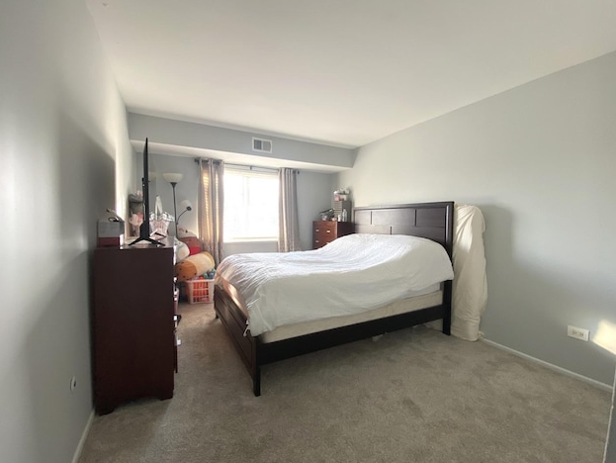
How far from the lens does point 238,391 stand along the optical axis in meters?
1.86

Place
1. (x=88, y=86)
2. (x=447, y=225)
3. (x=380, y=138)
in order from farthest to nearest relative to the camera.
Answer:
(x=380, y=138) > (x=447, y=225) > (x=88, y=86)

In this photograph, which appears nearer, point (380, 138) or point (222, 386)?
point (222, 386)

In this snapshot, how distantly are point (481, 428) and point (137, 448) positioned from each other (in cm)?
197

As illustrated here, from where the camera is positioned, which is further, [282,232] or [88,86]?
[282,232]

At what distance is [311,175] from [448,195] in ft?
8.79

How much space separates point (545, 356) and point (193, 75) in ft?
13.3

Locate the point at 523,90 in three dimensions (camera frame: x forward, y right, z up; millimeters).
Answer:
(2443, 2024, 1322)

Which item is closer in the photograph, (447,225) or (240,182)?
(447,225)

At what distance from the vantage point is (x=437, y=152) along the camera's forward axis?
321 centimetres

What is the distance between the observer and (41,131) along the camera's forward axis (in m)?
1.03

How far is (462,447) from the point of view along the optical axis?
1.44m

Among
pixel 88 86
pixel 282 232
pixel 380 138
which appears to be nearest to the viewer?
pixel 88 86

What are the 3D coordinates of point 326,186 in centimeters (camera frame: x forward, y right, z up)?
(530, 38, 92)

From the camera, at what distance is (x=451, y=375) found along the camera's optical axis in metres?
2.10

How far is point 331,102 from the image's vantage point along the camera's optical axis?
287 cm

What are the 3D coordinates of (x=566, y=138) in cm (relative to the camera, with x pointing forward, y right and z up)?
(220, 218, 78)

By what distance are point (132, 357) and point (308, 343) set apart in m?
1.19

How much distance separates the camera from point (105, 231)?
1.70 metres

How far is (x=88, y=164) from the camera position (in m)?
1.61

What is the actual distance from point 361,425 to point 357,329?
2.43ft

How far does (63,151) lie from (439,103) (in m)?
3.26

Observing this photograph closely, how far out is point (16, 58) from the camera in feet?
2.84
